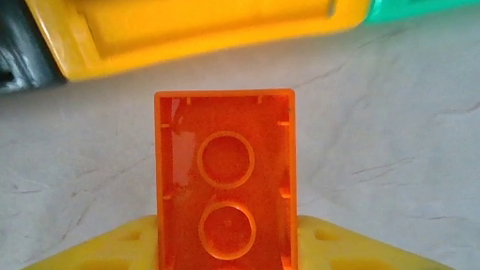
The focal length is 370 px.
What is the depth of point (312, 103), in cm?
17.5
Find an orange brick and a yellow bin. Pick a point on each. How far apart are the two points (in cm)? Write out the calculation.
Orange brick: pixel (225, 144), depth ≈ 8.3 cm
Yellow bin: pixel (102, 28), depth ≈ 12.7 cm
Offset in the image plane ≈ 5.4 cm
Depth offset = 12.7 - 8.3 = 4.4 cm
Straight-line distance = sqrt(offset in the image plane^2 + depth offset^2) = sqrt(5.4^2 + 4.4^2) = 7.0 cm
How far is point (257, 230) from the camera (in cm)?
8.3
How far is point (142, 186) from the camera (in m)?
0.163
